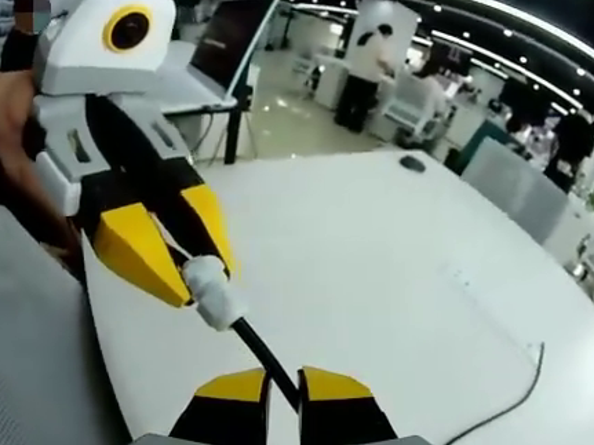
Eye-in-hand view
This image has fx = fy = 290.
depth of the spot at <474, 431> relative to the spot at <146, 145>, how much more
Use a full sentence.
Behind the spot at <146, 145>, at a greater camera distance, sits the spot at <474, 431>, by 12.9 cm.
What's the camera depth reading for the spot at <427, 422>? Tell me briefly.
The camera depth at the spot at <427, 422> is 27.7 cm.
What distance is the spot at <82, 106> from the camera at? Use a full sentence.
The camera's distance to the spot at <82, 106> comes out to 11.6 cm.
Which would the camera see as farther away: the spot at <484, 379> or the spot at <327, 17>? Use a full sentence.
In terms of distance to the camera, between the spot at <484, 379> and the spot at <327, 17> the larger belongs to the spot at <327, 17>.
If I'm looking through this camera, how far away is the spot at <225, 262>? Use a full sentence.
Seen from the camera, the spot at <225, 262> lies at a depth of 12.8 cm.
